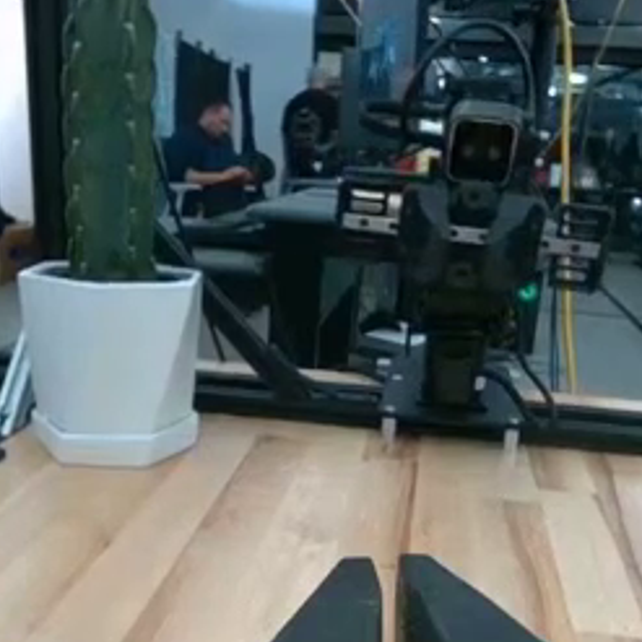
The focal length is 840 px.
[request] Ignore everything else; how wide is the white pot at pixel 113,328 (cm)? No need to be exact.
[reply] 12 centimetres
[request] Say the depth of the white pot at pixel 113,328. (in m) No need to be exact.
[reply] 0.60 metres
